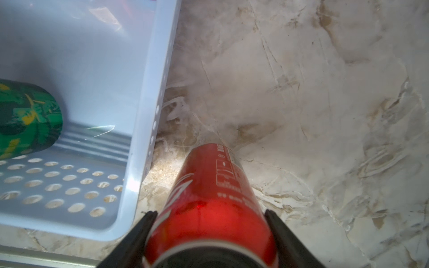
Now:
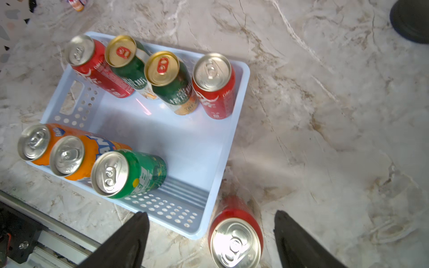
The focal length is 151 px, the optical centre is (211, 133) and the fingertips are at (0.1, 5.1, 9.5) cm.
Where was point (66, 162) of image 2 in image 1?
out of view
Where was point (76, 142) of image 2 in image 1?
out of view
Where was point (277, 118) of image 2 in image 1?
[265, 4]
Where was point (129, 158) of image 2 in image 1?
out of view
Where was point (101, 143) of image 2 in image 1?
out of view
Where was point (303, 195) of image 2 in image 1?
[291, 131]
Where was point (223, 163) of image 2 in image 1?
[154, 80]
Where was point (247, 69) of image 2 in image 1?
out of view
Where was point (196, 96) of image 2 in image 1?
out of view
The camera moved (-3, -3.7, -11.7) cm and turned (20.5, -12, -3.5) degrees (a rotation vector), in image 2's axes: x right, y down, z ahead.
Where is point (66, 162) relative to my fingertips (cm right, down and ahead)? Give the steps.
Same point in image 1: out of view, so can't triangulate
Estimated depth ≈ 21.2 cm
Right of the camera ≈ -20.4 cm
Down from the camera ≈ 3.9 cm
From the fingertips = (right, down, depth) − fingertips = (-20.4, 3.9, 21.2) − (0.1, 5.1, 9.5) = (-20.5, -1.2, 11.7) cm
Would closing now pinch that exact spot? no
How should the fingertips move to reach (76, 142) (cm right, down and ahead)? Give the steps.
Same point in image 1: out of view, so can't triangulate
Estimated depth ≈ 21.8 cm
Right of the camera = (x − centre x) × depth ÷ focal length = (76 − 211) × 21.8 ÷ 151 = -19.5 cm
Down from the camera = (y − centre y) × depth ÷ focal length = (142 − 133) × 21.8 ÷ 151 = 1.3 cm
From the fingertips = (right, down, depth) − fingertips = (-19.5, 1.3, 21.8) − (0.1, 5.1, 9.5) = (-19.6, -3.8, 12.3) cm
Would closing now pinch that exact spot? no
